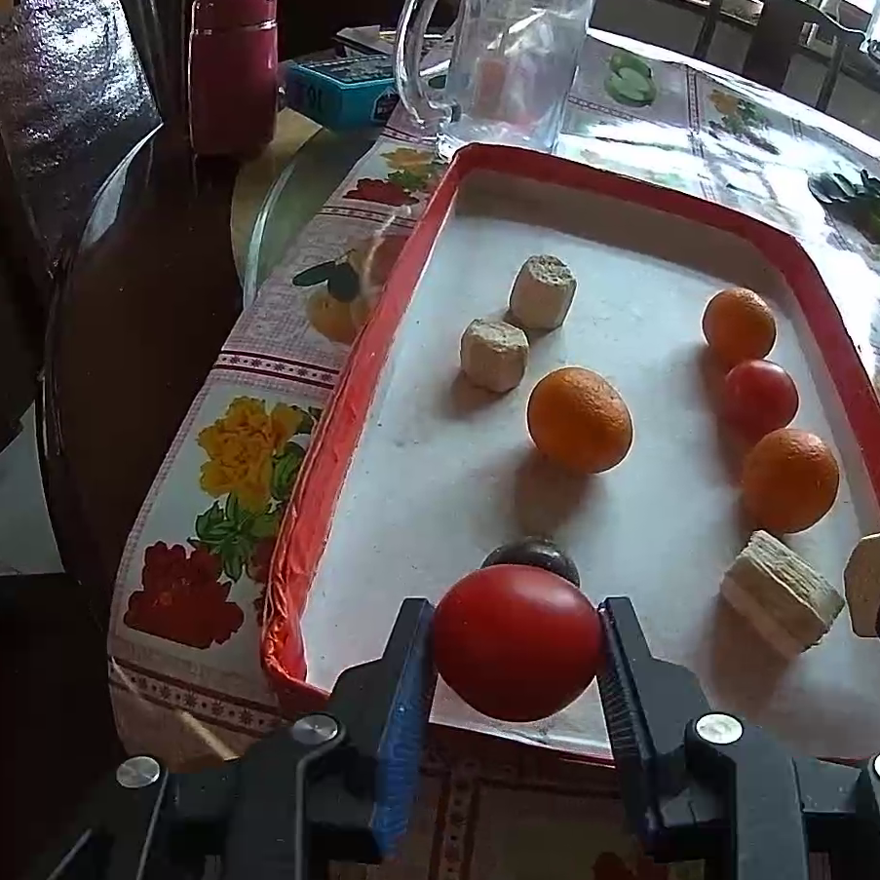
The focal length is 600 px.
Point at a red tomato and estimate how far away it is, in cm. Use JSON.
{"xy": [514, 636], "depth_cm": 10.3}
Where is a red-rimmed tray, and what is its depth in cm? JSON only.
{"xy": [422, 474], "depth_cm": 19.1}
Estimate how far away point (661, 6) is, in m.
1.237
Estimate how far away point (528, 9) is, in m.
0.274
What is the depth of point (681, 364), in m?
0.257
